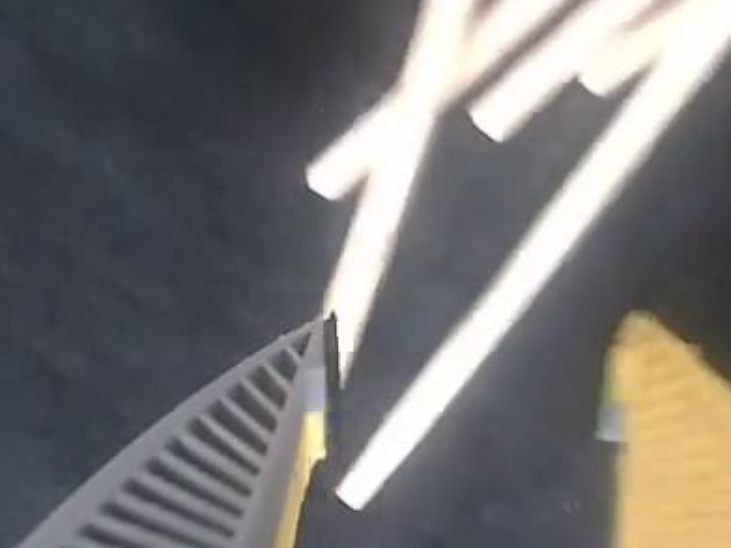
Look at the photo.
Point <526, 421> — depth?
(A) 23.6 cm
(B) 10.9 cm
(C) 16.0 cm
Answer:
(C)
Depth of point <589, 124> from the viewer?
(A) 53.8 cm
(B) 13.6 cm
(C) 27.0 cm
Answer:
(B)
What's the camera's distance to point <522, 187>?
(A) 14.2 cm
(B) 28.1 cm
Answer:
(A)
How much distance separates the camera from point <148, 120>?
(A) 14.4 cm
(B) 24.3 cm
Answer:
(A)
